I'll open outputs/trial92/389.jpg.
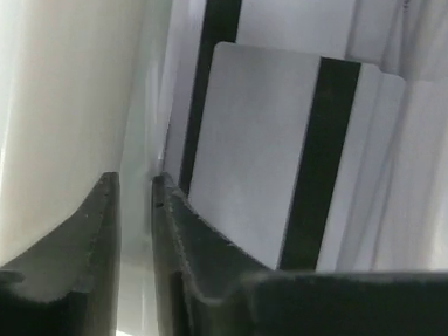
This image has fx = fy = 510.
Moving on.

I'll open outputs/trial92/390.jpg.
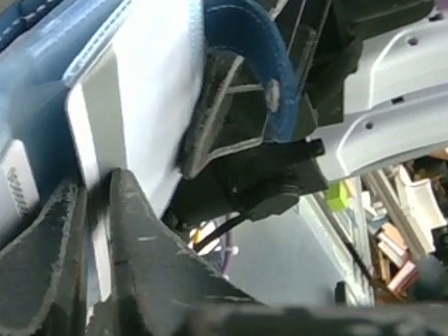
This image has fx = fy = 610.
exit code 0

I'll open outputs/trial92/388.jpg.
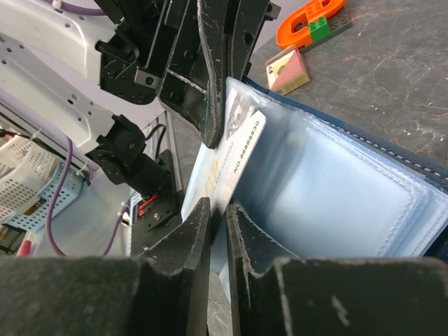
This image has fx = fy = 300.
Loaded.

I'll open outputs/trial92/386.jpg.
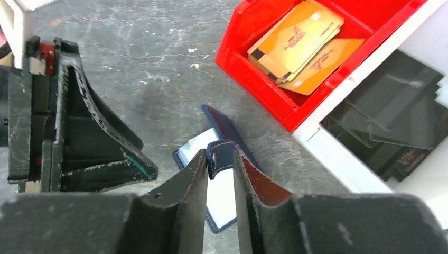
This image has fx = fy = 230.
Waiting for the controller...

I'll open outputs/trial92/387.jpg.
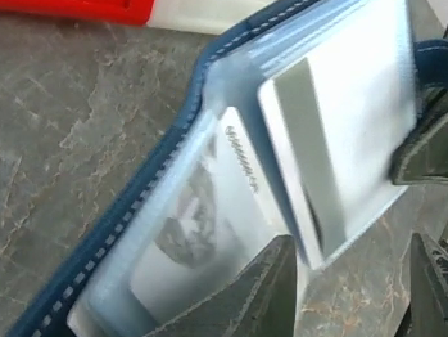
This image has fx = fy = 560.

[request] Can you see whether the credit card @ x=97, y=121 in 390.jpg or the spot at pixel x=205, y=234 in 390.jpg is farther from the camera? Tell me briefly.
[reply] The spot at pixel x=205, y=234 in 390.jpg, it's more distant.
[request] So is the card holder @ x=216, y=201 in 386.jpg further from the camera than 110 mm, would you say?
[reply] Yes
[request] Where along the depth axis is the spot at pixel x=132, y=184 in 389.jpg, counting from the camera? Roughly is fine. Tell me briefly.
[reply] Its depth is about 193 mm.
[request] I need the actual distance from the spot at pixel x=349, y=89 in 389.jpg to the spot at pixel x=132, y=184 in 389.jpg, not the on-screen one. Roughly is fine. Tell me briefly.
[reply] Just about 85 mm.
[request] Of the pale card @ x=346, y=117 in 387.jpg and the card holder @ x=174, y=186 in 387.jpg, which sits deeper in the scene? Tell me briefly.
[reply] The pale card, by depth.
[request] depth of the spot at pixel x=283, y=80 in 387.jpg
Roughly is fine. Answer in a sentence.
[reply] The camera is 149 mm from the spot at pixel x=283, y=80 in 387.jpg.
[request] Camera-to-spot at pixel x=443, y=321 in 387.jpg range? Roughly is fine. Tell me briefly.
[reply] I'd estimate 83 mm.
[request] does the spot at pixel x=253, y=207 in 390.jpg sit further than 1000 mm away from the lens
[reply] No
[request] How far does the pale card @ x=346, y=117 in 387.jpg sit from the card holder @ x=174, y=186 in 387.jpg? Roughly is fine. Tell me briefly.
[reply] About 67 mm apart.
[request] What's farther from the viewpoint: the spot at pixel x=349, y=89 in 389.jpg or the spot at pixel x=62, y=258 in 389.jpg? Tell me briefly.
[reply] It would be the spot at pixel x=349, y=89 in 389.jpg.
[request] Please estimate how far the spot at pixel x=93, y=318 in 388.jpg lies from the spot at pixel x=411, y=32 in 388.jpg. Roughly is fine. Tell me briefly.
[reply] ~499 mm
